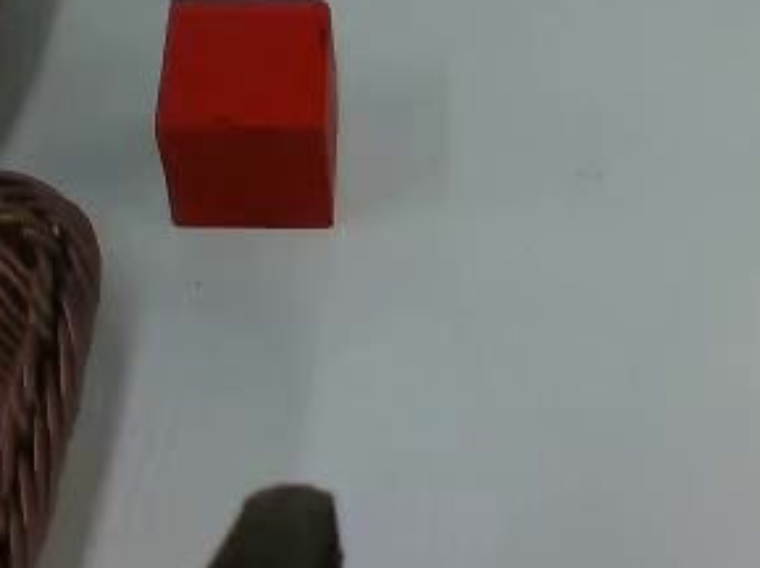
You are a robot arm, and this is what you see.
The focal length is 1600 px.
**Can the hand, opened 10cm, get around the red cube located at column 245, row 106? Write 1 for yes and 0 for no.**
1

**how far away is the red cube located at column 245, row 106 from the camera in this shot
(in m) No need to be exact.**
0.45m

